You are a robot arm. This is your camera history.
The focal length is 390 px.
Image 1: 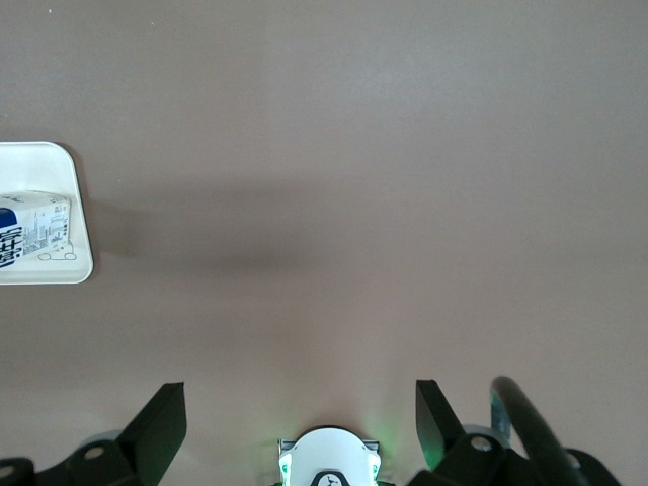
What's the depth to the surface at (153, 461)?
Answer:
approx. 12.1cm
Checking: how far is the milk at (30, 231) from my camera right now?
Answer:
approx. 51.0cm
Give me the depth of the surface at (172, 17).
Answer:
approx. 52.1cm
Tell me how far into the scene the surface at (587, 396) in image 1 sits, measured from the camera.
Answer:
approx. 69.6cm
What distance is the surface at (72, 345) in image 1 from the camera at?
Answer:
approx. 66.8cm
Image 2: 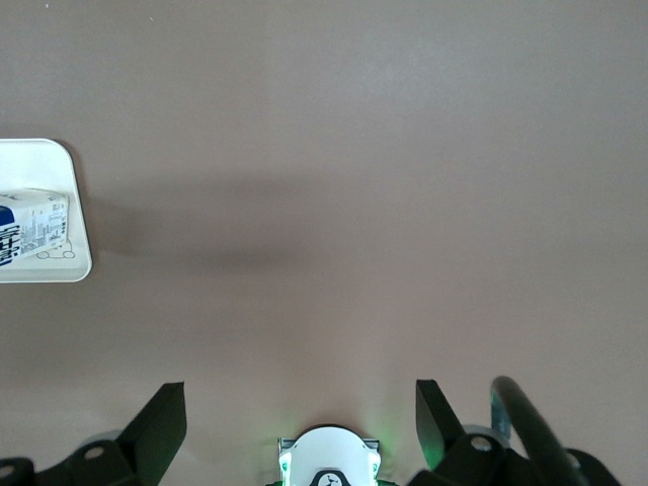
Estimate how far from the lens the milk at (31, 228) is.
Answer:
approx. 50.8cm
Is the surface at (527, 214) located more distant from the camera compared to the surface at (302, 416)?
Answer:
no
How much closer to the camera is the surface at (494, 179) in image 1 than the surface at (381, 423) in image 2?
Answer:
13.0cm
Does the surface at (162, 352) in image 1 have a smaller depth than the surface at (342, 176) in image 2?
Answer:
no
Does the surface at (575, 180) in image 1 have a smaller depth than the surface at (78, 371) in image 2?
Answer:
yes
